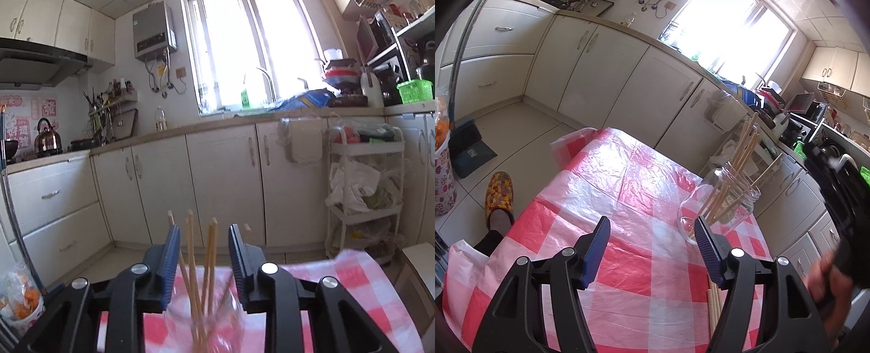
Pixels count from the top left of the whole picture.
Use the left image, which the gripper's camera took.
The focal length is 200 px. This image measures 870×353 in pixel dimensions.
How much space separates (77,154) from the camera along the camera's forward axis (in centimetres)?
110.1

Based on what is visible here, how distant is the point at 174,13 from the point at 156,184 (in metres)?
1.623

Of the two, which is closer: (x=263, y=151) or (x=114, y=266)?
(x=263, y=151)

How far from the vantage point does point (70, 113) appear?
150.2 cm

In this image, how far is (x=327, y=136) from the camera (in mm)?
799

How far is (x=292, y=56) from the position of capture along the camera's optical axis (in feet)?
4.501

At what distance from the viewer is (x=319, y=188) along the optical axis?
35.23 inches

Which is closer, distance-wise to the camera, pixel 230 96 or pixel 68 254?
pixel 68 254

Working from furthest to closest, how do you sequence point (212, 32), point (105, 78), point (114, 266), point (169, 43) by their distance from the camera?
point (105, 78) → point (212, 32) → point (169, 43) → point (114, 266)

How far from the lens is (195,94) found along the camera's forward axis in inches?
60.27

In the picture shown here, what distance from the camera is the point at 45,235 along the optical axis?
0.790m

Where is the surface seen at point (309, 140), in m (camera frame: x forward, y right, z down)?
(0.782, 0.391, -0.152)

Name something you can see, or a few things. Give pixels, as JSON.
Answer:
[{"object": "chopsticks", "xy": [191, 258]}, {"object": "jar", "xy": [203, 329]}]

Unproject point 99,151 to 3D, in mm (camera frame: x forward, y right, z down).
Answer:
(1205, -806, -184)

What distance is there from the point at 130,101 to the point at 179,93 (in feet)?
1.548

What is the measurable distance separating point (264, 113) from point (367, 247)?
0.839 m

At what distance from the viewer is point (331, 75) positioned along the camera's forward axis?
101.9cm

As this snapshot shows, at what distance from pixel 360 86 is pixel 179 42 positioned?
4.824 ft
